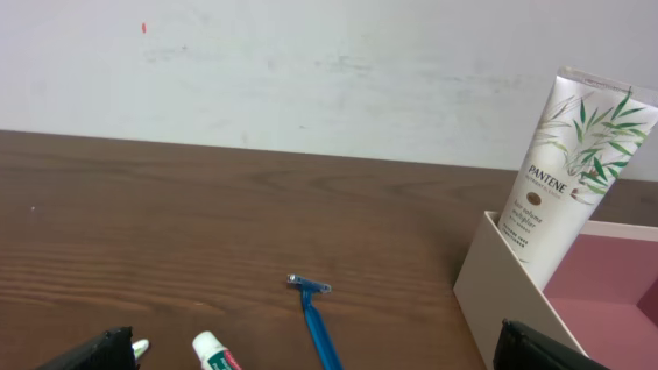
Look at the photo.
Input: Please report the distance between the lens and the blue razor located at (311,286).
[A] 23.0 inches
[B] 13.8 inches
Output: [B]
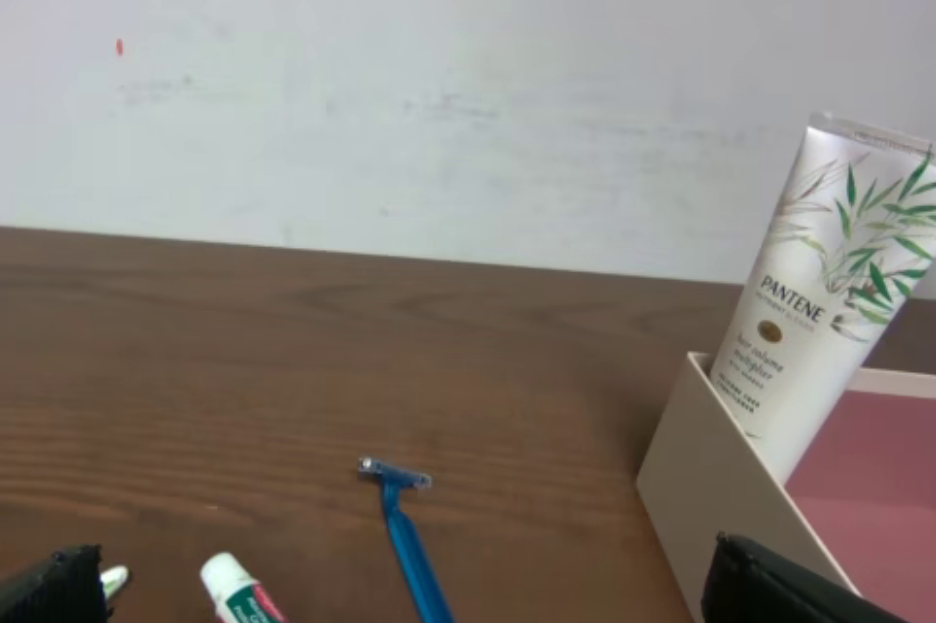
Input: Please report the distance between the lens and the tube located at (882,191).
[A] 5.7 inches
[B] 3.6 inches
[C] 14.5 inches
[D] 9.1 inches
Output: [D]
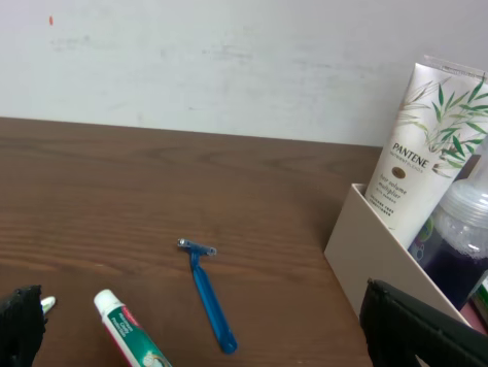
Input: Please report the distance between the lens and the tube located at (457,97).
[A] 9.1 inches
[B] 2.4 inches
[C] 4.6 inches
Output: [A]
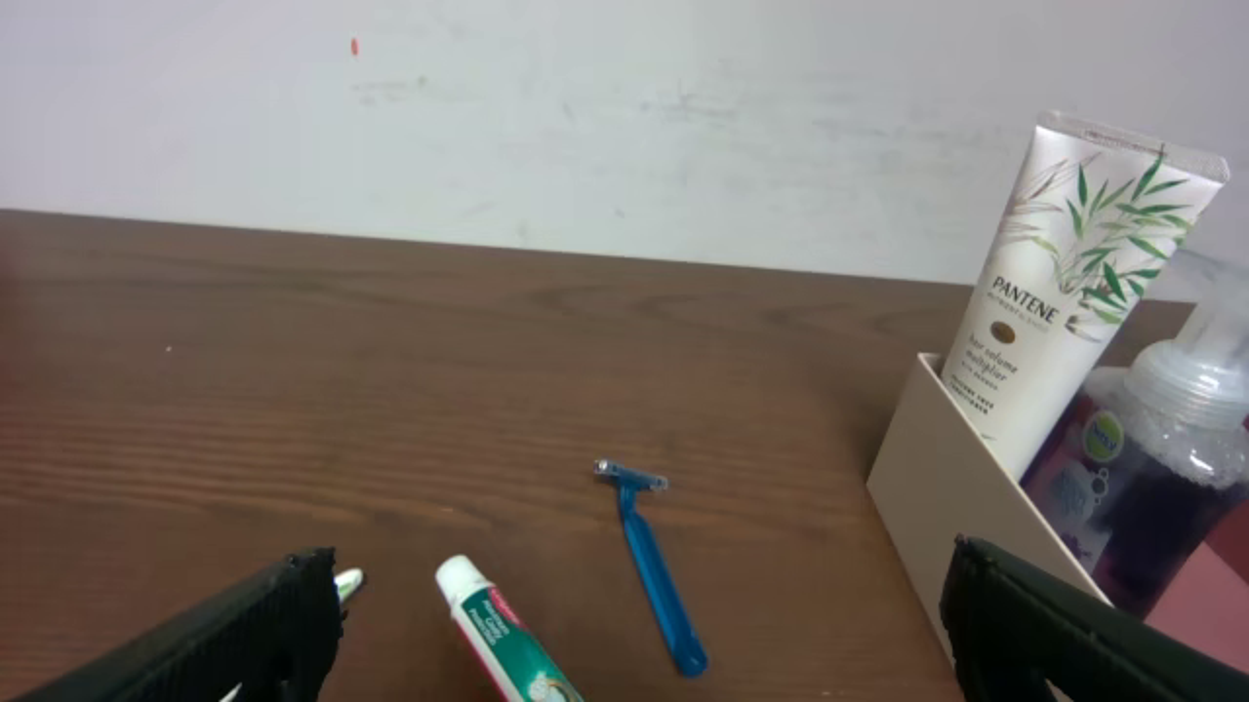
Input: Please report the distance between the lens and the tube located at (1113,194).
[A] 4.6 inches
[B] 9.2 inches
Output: [B]
